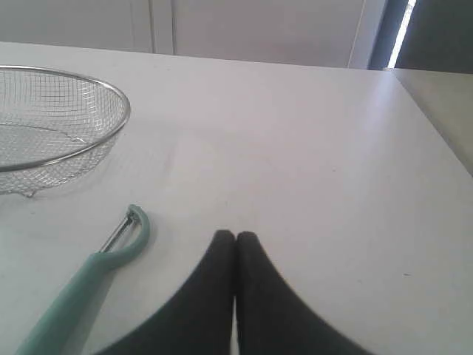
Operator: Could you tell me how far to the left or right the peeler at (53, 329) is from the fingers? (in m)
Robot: Roughly 0.117 m to the left for the peeler at (53, 329).
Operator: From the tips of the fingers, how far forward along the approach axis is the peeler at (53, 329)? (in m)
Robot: That'd be 0.086 m.
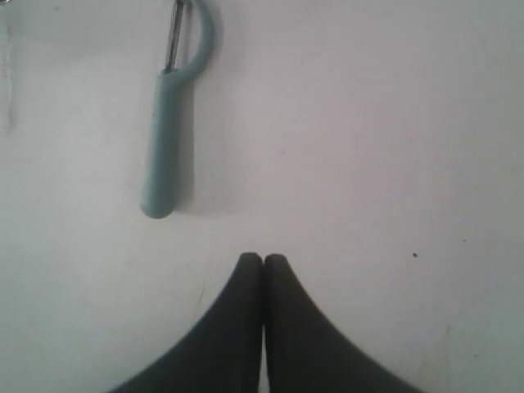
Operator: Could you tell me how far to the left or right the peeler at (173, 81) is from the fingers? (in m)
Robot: Roughly 0.057 m to the left for the peeler at (173, 81).
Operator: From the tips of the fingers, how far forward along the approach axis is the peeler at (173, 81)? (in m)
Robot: That'd be 0.183 m.
